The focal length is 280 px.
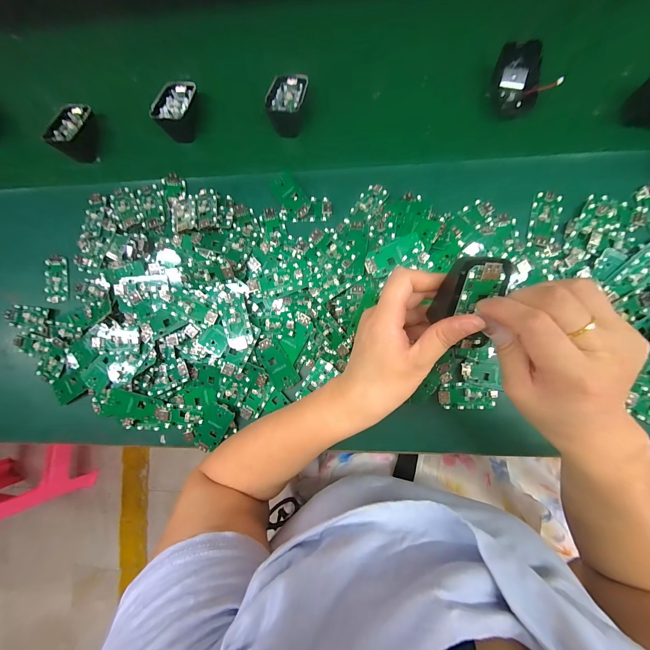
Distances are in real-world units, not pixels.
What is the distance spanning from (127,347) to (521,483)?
0.586m

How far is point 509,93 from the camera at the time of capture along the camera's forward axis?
332 millimetres

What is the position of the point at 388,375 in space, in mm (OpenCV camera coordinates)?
(44, 35, 194)

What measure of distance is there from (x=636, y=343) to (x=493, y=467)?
265mm

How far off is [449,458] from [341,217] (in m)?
0.327

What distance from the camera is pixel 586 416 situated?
160 mm

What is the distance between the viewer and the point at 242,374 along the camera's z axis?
12.72 inches

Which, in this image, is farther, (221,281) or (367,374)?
(221,281)

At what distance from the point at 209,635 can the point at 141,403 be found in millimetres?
266

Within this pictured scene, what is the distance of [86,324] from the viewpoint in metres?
0.354

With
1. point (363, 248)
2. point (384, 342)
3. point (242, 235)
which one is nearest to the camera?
point (384, 342)

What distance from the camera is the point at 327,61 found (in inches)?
16.36

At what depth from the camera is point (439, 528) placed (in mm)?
201

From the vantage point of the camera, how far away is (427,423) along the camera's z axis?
321 mm

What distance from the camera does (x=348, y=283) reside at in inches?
12.21

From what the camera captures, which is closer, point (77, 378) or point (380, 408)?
point (380, 408)

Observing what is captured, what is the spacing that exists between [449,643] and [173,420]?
32.4cm

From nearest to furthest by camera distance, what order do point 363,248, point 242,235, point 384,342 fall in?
point 384,342
point 363,248
point 242,235

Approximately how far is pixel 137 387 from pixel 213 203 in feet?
0.816

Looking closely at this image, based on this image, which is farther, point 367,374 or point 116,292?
point 116,292

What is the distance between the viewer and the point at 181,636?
144mm

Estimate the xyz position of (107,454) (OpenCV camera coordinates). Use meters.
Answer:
(-0.999, 0.594, 1.273)

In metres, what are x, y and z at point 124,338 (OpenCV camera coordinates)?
(-0.238, 0.016, 0.329)
